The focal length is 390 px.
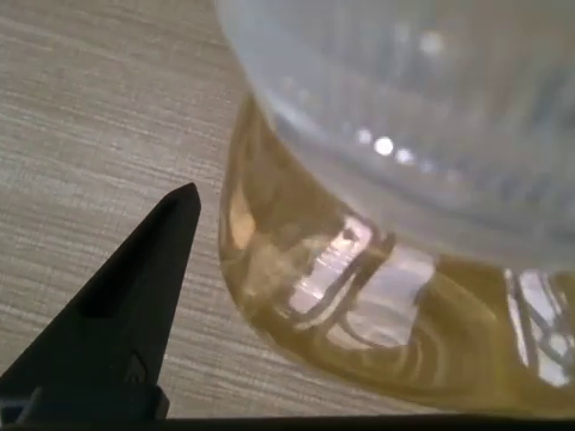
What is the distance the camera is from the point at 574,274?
0.163m

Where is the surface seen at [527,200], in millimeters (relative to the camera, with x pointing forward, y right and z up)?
(179, 116, 7)

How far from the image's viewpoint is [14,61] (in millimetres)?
220

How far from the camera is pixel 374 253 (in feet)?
0.571

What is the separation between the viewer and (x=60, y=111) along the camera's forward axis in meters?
0.211

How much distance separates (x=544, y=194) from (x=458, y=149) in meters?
0.047

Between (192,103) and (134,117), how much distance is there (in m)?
0.030

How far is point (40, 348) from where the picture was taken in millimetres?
72

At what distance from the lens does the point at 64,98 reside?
0.696 feet

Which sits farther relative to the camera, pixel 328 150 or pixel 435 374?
pixel 328 150

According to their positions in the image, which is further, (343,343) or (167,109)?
(167,109)

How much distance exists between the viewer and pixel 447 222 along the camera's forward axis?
0.178m

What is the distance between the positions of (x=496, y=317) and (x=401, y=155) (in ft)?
0.282

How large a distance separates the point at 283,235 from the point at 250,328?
1.76 inches

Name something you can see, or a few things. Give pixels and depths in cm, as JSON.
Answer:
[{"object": "bottle", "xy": [418, 275], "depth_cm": 16.9}]

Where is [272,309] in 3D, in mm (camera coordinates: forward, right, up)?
(175, -6, -42)

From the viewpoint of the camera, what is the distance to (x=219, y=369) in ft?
0.582
